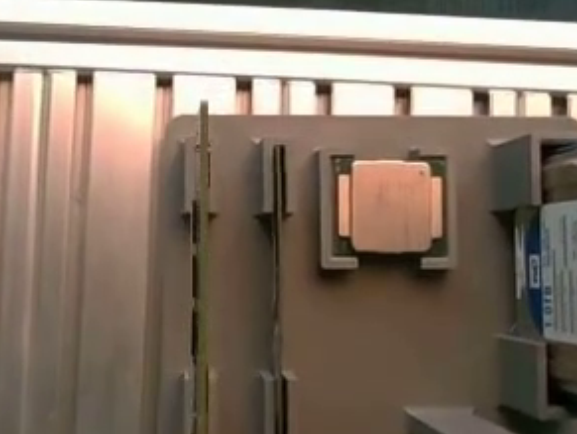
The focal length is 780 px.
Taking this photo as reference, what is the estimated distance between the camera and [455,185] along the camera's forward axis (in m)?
0.387

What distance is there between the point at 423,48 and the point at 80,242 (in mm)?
200

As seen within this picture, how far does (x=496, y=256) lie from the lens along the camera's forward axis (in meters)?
0.399

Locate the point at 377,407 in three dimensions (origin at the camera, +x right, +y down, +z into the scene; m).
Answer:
(0.042, 0.091, 0.384)

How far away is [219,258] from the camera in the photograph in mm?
376

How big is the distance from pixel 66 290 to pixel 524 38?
0.264 metres

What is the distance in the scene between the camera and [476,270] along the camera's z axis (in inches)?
15.64

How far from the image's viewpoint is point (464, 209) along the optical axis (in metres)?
0.398

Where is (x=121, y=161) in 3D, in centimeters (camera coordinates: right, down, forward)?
(-8.2, -2.7, 37.9)

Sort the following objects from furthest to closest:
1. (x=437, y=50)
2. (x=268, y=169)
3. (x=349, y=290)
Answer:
(x=437, y=50) > (x=349, y=290) > (x=268, y=169)

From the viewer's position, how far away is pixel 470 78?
1.353 feet

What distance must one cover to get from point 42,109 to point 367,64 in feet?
0.542

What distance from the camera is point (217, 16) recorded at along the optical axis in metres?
0.393

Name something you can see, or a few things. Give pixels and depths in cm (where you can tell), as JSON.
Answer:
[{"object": "holder", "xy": [383, 383], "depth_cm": 38.5}, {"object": "ram", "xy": [205, 324]}]

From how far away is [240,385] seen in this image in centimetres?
37.2

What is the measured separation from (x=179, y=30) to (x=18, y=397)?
19.8 cm

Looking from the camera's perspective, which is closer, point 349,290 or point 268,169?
point 268,169

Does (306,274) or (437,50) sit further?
(437,50)
